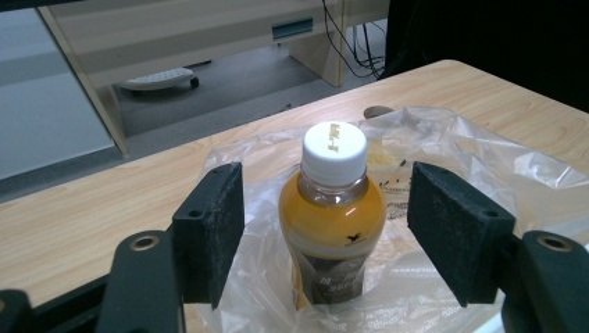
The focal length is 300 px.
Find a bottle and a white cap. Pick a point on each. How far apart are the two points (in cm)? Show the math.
Bottle: pixel (332, 208), depth ≈ 14.5 cm
White cap: pixel (334, 142), depth ≈ 13.7 cm
Difference across the image ≈ 3.1 cm
Depth difference = 14.5 - 13.7 = 0.8 cm
Straight-line distance = √(difference across the image² + depth difference²) = √(3.1² + 0.8²) = 3.2 cm
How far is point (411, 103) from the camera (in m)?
0.471
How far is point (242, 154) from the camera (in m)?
0.277
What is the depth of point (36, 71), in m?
1.043
